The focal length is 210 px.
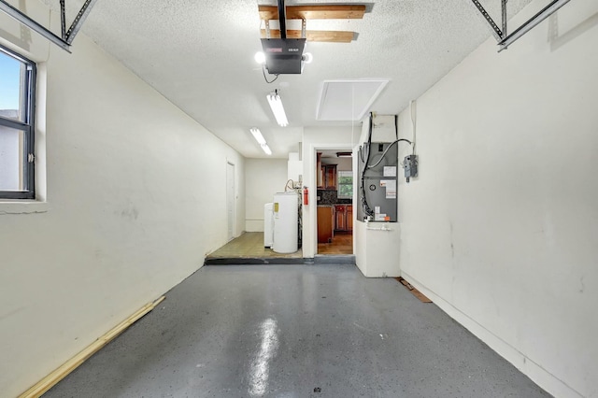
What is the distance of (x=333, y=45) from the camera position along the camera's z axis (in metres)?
1.86

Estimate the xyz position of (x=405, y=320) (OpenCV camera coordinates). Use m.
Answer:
(1.07, 1.23, 2.15)

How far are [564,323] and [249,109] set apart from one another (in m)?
3.62

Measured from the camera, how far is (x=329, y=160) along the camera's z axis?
7078mm

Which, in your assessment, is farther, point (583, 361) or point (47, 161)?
point (47, 161)

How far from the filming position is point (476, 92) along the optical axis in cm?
189

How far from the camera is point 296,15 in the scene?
1527mm

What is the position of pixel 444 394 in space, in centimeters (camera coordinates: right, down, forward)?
(91, 122, 134)

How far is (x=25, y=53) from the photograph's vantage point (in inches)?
53.7

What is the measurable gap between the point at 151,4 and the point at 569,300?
10.5 ft

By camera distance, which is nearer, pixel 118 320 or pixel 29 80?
pixel 29 80

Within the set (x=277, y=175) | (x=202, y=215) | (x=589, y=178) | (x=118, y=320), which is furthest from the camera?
(x=277, y=175)

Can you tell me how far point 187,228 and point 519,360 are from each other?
12.6ft

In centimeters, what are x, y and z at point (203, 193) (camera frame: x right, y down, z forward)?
(-177, -9, 395)

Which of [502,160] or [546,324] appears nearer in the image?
[546,324]

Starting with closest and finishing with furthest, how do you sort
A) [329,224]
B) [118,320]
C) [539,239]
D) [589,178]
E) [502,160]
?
[589,178], [539,239], [502,160], [118,320], [329,224]

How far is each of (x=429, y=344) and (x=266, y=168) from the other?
6.07 m

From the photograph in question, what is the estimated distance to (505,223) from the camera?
161 cm

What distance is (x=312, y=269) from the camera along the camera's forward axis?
146 inches

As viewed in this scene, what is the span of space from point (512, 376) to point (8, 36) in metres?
3.84

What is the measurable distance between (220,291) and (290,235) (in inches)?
71.1

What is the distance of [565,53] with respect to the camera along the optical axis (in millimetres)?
1248

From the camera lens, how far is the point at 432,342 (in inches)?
71.7
